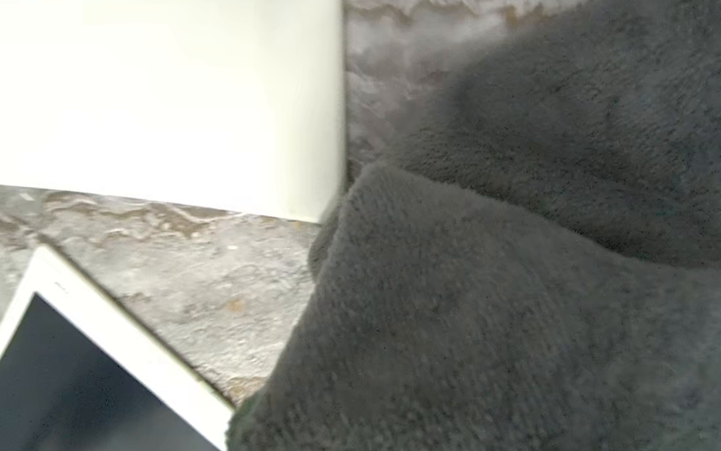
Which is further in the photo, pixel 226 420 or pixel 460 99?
pixel 226 420

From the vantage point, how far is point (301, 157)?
0.547 feet

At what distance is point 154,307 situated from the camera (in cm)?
21.8

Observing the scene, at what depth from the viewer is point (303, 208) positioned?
175 mm

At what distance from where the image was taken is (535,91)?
0.132 metres

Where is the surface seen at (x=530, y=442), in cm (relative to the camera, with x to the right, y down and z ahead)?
(3.7, 4.4, 9.5)

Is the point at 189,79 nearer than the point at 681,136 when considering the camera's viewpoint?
No

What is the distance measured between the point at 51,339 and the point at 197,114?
0.516 feet

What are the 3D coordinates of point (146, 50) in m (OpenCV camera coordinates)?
(-0.077, -0.059, 0.166)

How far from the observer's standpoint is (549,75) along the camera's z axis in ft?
0.425

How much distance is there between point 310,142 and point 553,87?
83mm

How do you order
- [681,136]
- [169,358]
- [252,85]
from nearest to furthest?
1. [681,136]
2. [252,85]
3. [169,358]

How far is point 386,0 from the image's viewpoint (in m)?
0.138

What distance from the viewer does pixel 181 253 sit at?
20.0 centimetres

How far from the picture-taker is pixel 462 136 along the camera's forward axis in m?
0.139

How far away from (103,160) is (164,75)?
48 mm

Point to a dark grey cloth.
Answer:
[590, 261]

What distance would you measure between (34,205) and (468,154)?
197mm
